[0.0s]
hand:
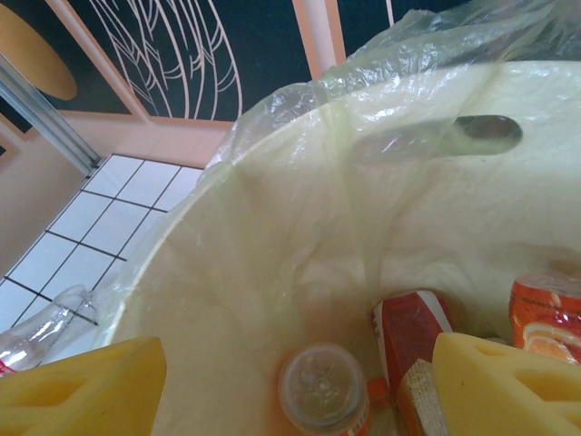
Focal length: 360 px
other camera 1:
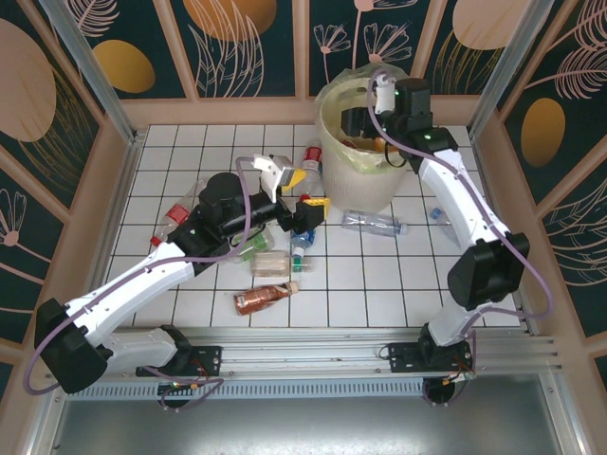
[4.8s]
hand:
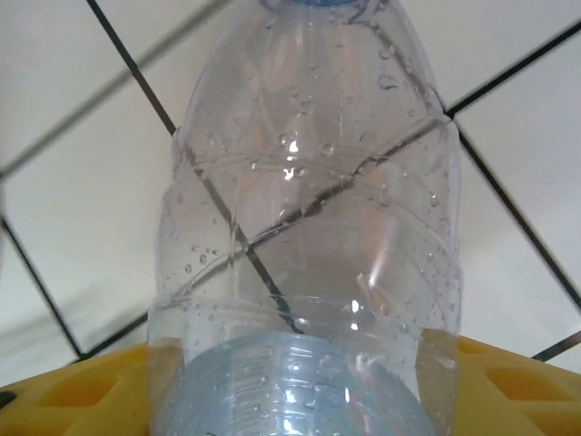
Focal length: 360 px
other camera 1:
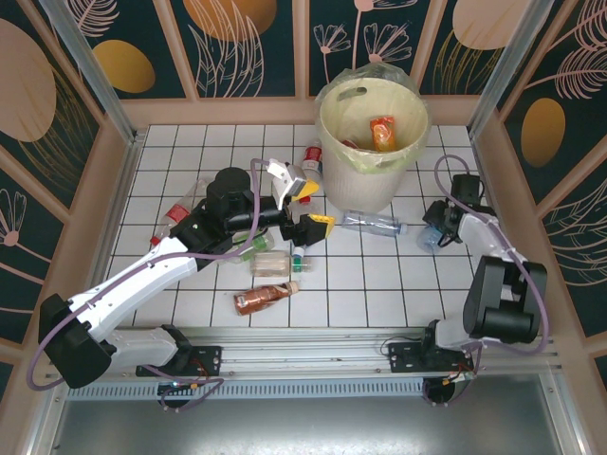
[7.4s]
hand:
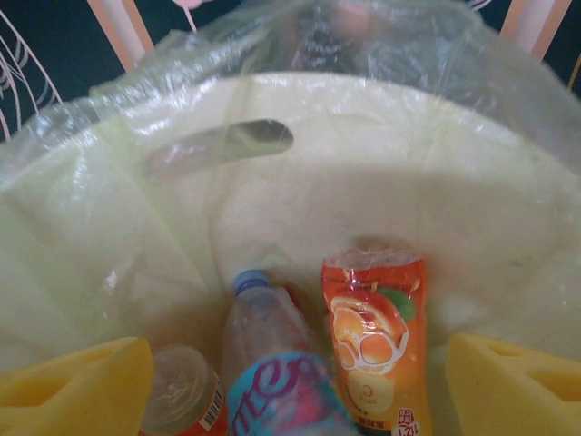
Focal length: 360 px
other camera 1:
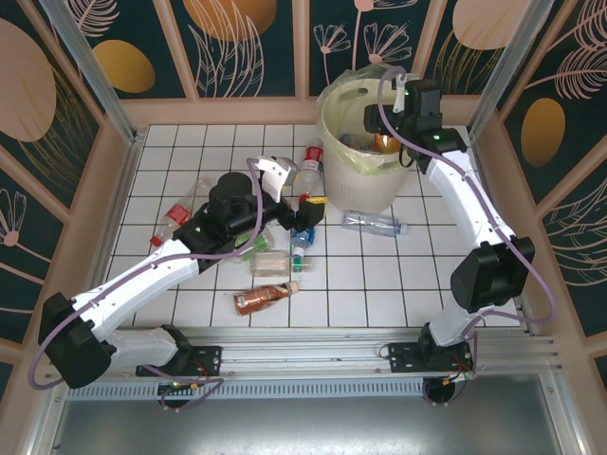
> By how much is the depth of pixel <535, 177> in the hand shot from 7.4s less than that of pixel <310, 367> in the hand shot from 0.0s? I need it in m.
0.105 m
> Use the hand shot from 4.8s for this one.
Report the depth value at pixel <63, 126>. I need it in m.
0.174 m
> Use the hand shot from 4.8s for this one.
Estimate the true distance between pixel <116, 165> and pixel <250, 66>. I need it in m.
0.078 m
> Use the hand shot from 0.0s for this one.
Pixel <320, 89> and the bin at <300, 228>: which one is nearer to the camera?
pixel <320, 89>
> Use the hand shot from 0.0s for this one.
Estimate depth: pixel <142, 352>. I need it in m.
0.081 m
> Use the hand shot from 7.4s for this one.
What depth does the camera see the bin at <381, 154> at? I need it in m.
0.194 m
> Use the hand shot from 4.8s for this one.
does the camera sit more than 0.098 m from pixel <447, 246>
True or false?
true
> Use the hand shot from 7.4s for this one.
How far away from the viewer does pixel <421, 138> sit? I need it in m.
0.171 m
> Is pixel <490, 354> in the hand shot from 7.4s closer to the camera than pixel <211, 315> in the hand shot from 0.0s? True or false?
true
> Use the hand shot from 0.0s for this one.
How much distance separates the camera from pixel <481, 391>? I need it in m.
0.071 m
